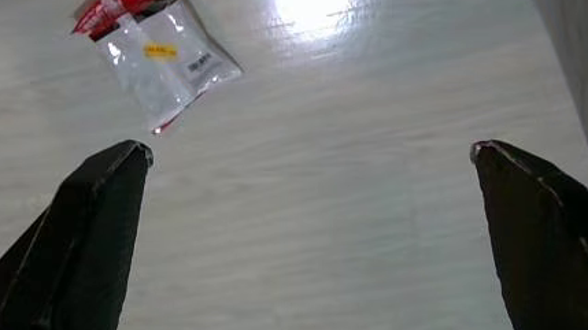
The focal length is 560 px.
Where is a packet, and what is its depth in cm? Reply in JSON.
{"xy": [151, 39], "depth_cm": 59.4}
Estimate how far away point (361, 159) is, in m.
0.680
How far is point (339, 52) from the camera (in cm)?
61.7
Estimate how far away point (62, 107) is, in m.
0.643
